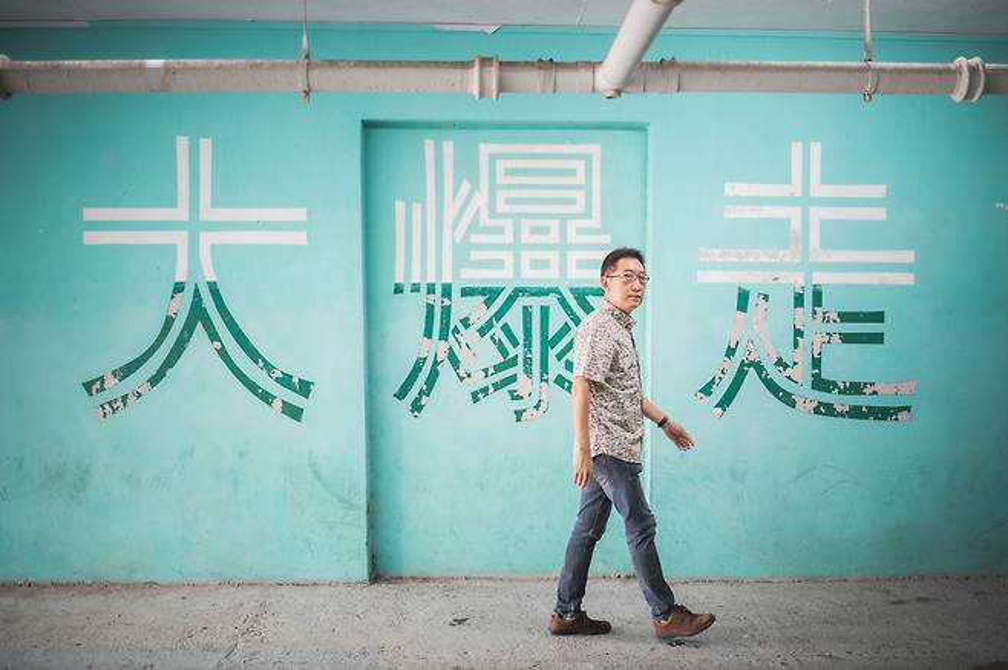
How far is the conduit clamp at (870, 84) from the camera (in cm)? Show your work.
Opposite edges: (871, 59), (869, 102)
Actual size ≈ 18.4 cm
Size in pixels = √((871 - 869)² + (102 - 59)²) = 43 px
Focal length ≈ 750 px
Distance = focal length · actual size / size in pixels = 750 · 18.4 / 43 = 320.9 cm
